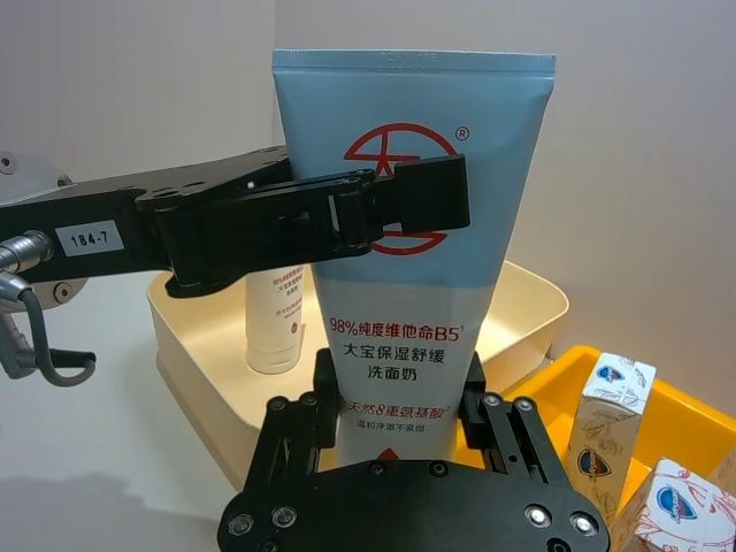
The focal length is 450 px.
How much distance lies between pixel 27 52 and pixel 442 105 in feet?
2.183

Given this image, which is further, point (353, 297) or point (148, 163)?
point (148, 163)

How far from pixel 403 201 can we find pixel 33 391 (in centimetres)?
39.6

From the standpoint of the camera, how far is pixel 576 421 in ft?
0.925

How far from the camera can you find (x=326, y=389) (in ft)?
0.515

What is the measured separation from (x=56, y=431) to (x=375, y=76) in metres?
0.369

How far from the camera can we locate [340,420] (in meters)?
0.163

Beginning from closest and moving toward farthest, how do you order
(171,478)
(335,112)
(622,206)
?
(335,112)
(171,478)
(622,206)

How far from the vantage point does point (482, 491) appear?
11.3 cm

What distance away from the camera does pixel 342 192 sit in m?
0.108

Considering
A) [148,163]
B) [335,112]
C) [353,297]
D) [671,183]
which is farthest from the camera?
[148,163]

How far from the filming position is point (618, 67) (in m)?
0.378

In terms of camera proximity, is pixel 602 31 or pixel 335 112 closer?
pixel 335 112

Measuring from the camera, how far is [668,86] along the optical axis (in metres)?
0.354

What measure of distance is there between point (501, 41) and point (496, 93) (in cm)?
41.6

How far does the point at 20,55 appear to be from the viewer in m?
0.544

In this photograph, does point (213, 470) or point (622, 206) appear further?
point (622, 206)

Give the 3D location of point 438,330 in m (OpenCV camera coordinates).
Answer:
(0.021, 0.017, 0.141)

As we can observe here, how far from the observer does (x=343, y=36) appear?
625mm

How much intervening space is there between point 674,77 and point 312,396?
1.244 ft

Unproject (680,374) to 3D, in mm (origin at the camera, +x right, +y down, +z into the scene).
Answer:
(274, 87, 396)

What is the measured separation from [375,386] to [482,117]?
0.092m

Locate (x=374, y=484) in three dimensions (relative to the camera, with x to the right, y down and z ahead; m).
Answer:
(0.001, 0.053, 0.115)
